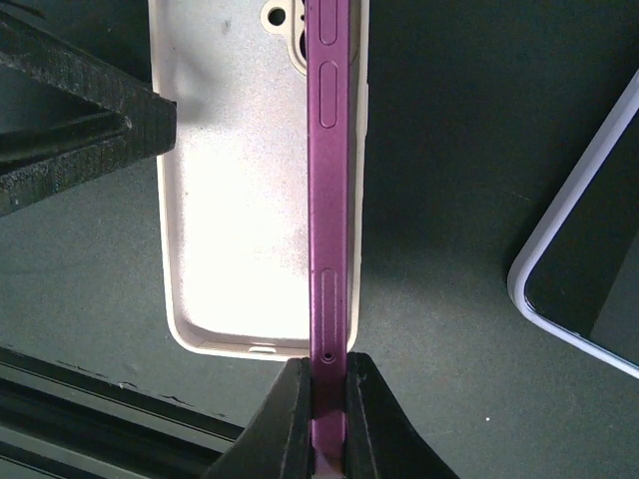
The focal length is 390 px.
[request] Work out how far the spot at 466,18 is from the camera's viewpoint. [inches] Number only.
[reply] 5.2
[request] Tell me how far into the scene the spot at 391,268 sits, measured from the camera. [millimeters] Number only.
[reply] 151
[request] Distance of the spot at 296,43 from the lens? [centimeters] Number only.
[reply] 13.6
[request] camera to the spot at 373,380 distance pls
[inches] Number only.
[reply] 3.0
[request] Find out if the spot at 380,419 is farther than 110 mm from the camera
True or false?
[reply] false
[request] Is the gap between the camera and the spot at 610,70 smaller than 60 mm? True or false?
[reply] false
